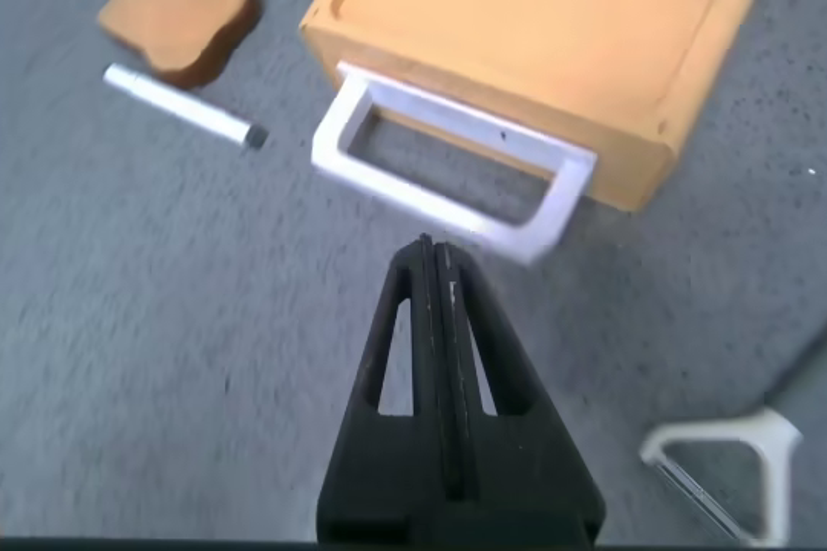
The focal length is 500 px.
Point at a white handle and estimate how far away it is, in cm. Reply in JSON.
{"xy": [368, 91], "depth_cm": 28.6}
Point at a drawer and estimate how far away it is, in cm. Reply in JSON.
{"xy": [591, 69], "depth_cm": 22.1}
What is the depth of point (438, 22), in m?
0.245
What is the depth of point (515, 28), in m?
0.236
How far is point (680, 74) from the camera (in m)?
0.208
